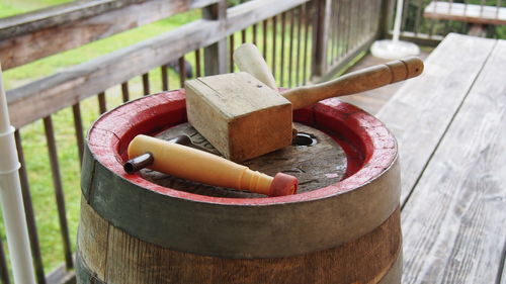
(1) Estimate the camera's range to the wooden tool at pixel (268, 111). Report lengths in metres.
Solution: It's 0.964 metres away.
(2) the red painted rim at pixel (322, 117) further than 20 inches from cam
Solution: yes
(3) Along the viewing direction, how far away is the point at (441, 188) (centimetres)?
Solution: Maybe 139.4 centimetres.
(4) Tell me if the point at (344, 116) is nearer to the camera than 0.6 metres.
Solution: no
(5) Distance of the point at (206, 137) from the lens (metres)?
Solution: Its depth is about 1.008 metres.
